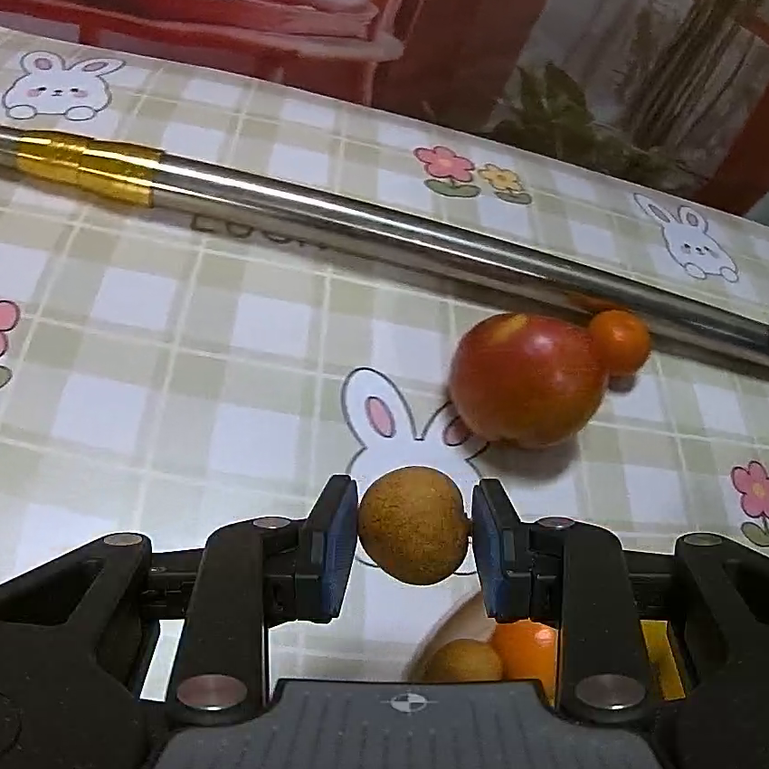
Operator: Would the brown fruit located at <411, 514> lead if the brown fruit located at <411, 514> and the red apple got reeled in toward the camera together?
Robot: yes
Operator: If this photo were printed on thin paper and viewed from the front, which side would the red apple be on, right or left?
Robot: right
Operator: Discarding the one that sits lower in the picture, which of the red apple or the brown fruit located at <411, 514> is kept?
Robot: the red apple
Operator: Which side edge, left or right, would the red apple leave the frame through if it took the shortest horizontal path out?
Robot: right
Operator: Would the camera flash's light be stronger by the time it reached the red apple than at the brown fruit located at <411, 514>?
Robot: no
